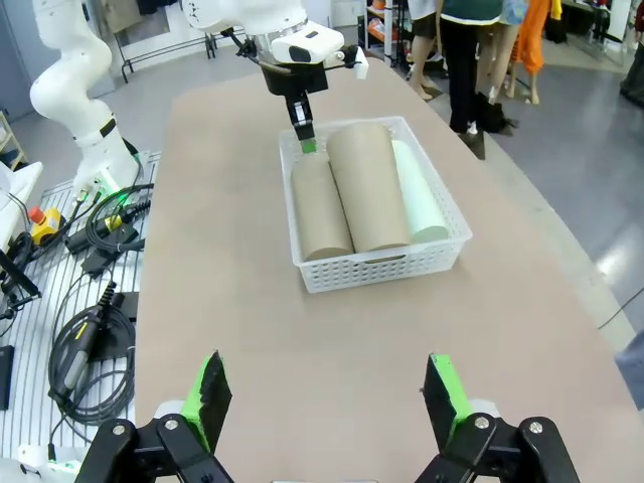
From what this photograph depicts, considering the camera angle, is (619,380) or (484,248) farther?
(484,248)

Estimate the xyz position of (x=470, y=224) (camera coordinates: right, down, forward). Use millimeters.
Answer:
(218, -45, 513)

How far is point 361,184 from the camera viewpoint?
0.410 metres

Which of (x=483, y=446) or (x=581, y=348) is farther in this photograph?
(x=581, y=348)

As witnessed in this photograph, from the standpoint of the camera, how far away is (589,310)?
1298mm

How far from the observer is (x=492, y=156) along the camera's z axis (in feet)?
6.489

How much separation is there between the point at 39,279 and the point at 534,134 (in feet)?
8.900

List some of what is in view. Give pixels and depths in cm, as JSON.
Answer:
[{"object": "basket", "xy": [383, 270], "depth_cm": 43.9}]

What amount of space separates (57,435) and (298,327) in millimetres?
492

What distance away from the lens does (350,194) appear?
419 millimetres

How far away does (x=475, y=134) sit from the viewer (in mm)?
1986

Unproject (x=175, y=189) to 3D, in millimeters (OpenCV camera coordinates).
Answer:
(-266, -119, 617)

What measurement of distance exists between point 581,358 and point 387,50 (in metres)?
2.920

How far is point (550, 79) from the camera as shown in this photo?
2.711m

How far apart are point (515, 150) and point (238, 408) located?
7.366 ft

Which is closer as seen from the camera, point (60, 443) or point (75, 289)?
point (60, 443)

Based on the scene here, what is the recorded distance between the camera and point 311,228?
435 millimetres

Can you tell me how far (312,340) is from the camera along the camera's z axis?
41.9 centimetres
